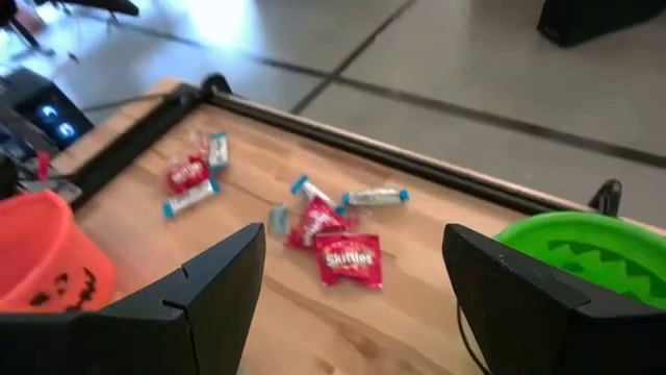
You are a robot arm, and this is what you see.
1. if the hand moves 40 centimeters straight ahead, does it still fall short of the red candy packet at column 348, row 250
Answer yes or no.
No
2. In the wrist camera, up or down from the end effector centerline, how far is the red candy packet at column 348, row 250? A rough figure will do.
A correction of 17 centimeters down.
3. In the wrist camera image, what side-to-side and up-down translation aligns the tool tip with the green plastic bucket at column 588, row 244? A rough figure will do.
Approximately 21 centimeters to the right and 9 centimeters down.
